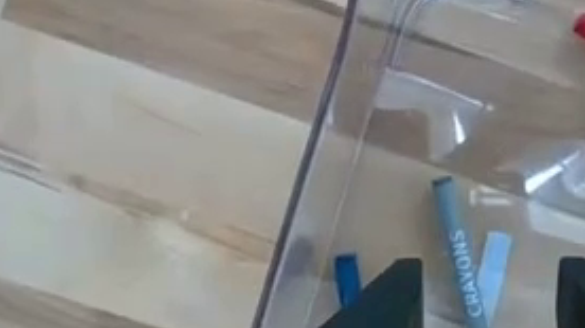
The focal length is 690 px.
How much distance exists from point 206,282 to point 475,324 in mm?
100

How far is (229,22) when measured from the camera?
26.0 centimetres

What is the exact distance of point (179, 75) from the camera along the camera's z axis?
0.860ft

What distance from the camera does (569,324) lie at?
0.305 feet

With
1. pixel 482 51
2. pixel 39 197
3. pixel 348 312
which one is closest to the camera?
pixel 348 312

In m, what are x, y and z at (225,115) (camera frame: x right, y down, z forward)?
(-0.023, -0.018, 0.261)

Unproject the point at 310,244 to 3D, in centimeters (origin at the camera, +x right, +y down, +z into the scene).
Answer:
(0.8, 3.0, 25.8)

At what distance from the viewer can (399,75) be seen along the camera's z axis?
0.829 ft

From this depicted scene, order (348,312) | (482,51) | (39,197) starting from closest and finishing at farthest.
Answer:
(348,312), (482,51), (39,197)

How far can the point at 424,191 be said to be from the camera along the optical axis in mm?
253

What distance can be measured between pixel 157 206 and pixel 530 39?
150 mm

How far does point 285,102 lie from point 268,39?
24 mm

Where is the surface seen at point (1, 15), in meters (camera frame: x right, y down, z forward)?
(-0.100, -0.052, 0.269)

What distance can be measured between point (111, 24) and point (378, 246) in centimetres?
12.5

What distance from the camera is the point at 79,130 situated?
267 mm

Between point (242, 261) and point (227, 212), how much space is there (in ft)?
0.061

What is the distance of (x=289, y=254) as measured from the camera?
0.259m

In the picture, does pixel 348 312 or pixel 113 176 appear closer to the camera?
pixel 348 312

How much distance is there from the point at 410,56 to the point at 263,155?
65 mm

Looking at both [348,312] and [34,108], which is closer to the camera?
[348,312]

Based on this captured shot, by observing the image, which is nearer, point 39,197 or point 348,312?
point 348,312

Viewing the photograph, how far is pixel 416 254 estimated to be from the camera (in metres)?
0.253

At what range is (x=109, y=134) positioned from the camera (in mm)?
266
